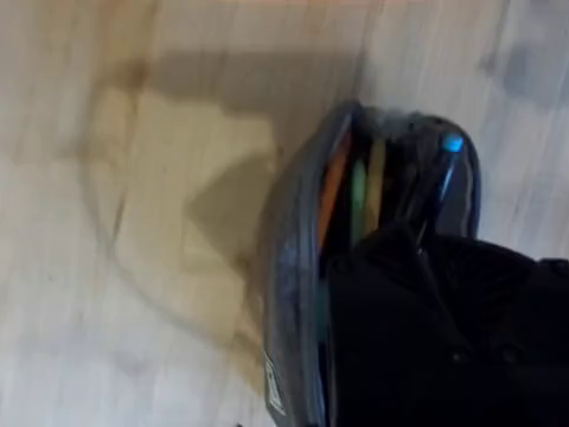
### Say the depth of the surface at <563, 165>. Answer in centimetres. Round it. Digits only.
31

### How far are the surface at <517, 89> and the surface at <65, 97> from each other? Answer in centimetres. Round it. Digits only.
31

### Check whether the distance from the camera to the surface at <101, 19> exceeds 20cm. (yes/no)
yes

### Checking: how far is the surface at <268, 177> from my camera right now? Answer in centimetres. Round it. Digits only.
30

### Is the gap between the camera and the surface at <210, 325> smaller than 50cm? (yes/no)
yes

